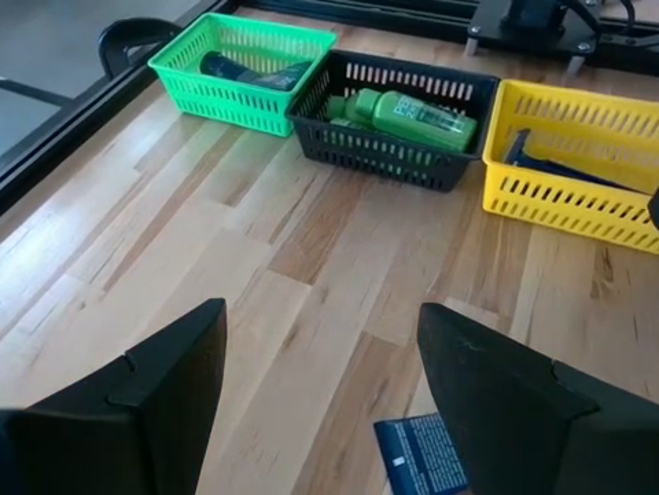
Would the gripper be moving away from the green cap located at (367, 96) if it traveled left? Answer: Yes
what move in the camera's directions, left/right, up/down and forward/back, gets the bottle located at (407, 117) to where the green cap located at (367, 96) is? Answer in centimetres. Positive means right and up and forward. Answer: -2.9, 2.3, 1.9
